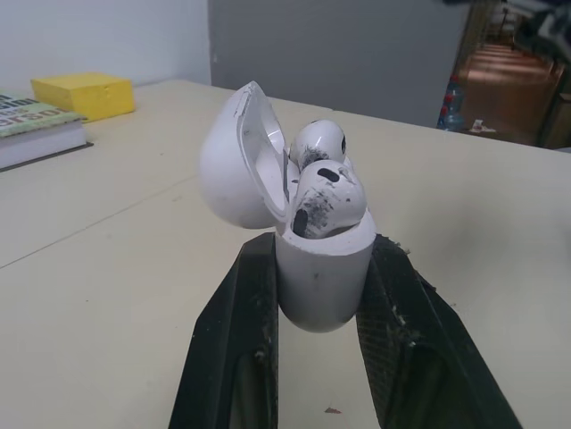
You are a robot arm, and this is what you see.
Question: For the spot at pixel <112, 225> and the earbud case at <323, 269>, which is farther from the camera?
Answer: The spot at pixel <112, 225>.

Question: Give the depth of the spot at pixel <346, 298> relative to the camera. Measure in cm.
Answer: 7.3 cm.

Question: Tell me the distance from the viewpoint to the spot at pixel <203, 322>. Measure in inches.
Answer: 2.5 in.

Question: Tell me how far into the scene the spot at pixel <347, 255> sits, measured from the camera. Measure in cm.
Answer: 6.5 cm.

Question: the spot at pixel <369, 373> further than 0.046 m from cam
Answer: Yes.

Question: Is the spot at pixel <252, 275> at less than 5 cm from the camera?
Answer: No.

